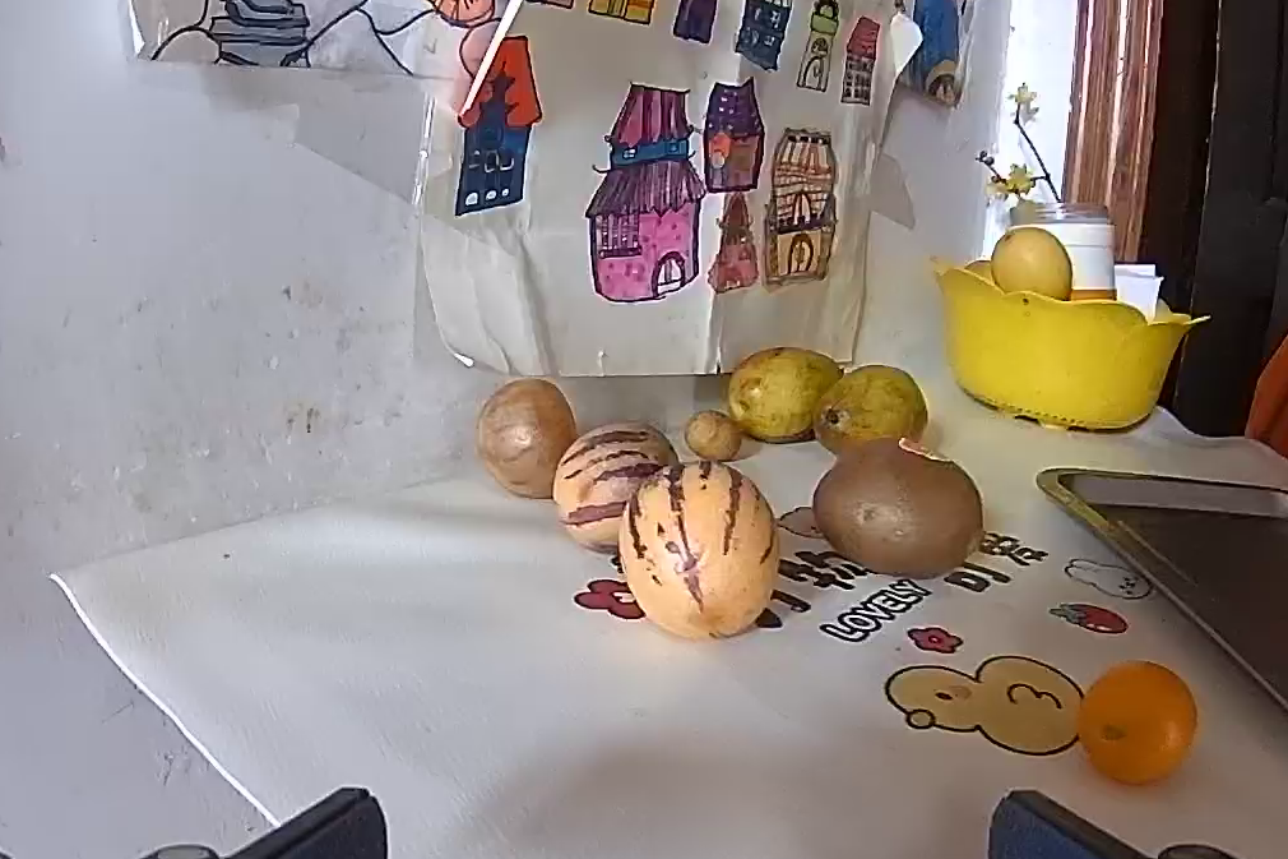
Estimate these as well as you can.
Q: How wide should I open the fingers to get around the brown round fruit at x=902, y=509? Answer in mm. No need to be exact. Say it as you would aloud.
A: Sixty-three millimetres
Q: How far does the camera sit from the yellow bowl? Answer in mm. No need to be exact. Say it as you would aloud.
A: Six hundred ten millimetres
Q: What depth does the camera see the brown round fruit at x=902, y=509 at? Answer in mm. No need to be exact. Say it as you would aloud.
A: Three hundred thirty-eight millimetres
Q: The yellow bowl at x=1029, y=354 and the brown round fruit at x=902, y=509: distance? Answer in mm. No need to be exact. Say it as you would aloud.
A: Three hundred thirty-nine millimetres
